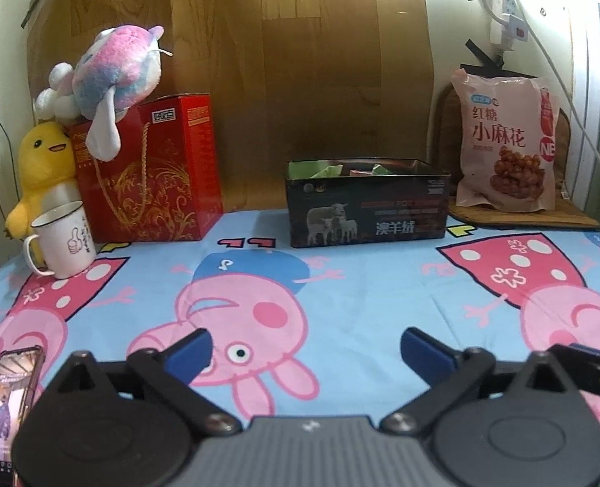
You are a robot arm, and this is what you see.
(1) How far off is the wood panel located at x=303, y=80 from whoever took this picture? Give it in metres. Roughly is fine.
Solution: Around 0.43 m
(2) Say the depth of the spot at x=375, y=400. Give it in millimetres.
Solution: Around 178 mm
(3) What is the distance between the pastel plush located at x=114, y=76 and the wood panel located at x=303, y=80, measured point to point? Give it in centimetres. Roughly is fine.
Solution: Around 28 cm
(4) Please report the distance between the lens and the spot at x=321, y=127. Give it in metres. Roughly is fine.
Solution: Around 0.47 m
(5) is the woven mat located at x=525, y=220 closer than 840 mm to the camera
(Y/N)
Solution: Y
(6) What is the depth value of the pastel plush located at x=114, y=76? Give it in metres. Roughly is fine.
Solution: Around 0.29 m
